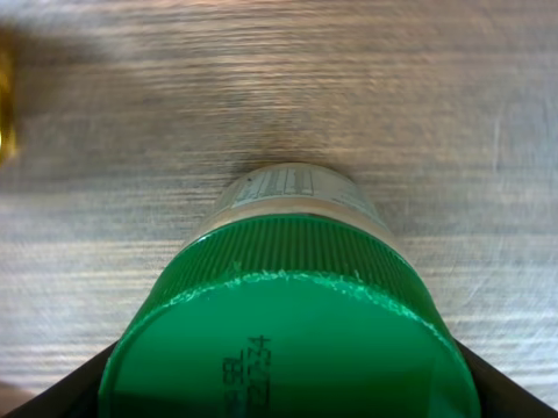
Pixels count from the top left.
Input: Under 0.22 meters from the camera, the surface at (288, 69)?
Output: Yes
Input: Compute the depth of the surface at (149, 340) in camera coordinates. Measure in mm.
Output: Approx. 63 millimeters
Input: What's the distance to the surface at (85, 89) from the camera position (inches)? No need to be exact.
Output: Approx. 5 inches
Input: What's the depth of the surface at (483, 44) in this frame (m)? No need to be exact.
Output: Approx. 0.12 meters
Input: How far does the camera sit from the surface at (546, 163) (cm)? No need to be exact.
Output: Approx. 13 centimeters
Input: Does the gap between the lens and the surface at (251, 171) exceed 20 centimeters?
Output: No
